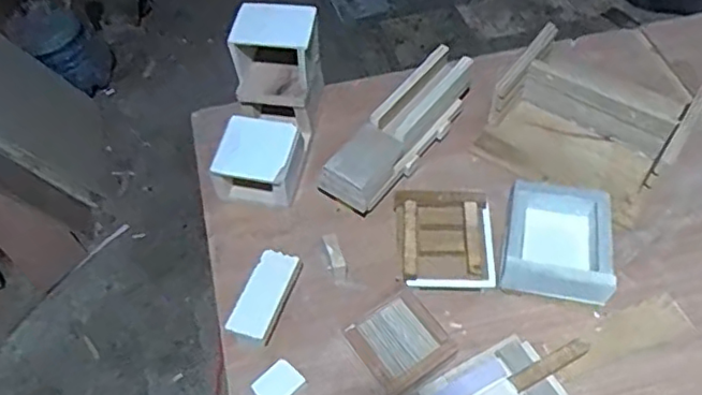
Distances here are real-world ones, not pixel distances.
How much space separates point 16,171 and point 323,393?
3.437ft

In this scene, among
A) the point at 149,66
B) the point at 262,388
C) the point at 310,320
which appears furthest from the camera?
the point at 149,66

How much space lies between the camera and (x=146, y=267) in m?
1.64

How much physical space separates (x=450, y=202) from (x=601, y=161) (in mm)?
258

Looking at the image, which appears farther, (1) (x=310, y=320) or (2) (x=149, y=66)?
(2) (x=149, y=66)

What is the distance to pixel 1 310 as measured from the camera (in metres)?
1.54

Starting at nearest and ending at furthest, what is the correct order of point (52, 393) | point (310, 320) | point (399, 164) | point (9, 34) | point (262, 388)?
point (262, 388)
point (310, 320)
point (399, 164)
point (52, 393)
point (9, 34)

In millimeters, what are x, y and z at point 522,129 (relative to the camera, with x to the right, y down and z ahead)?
(264, -105, 993)

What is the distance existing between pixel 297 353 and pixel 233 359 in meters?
0.08

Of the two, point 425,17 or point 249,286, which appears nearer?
point 249,286

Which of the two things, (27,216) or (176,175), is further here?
(176,175)

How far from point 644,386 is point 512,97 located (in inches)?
17.94

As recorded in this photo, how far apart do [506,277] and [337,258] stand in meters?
0.21

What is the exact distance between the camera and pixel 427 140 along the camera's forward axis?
94.7 cm

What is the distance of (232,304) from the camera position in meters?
0.80

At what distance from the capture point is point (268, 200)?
893mm

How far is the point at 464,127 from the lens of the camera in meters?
1.01

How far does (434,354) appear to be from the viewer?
2.483 ft

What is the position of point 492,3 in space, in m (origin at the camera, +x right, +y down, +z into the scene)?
(0.500, -0.686, 2.278)

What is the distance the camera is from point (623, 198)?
2.982 ft

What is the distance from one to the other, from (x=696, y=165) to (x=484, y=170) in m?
0.31

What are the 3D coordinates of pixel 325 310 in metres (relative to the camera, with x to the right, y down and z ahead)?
(-0.032, 0.145, 0.822)

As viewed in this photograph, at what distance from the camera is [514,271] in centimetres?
80.3
